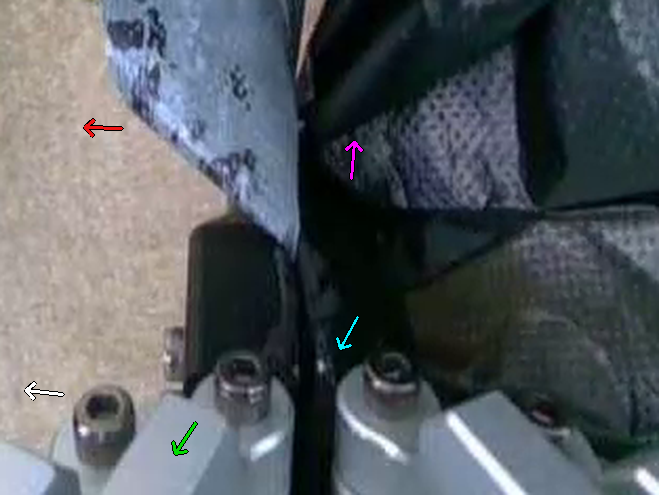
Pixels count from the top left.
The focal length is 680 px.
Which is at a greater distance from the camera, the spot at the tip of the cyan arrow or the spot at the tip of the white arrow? spot at the tip of the white arrow
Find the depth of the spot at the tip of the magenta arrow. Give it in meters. 0.143
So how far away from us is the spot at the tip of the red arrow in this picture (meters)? 0.333
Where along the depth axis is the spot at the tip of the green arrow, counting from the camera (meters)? 0.076
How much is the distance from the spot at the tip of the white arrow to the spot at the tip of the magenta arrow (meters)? 0.236
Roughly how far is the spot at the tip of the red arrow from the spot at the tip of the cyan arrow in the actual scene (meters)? 0.267
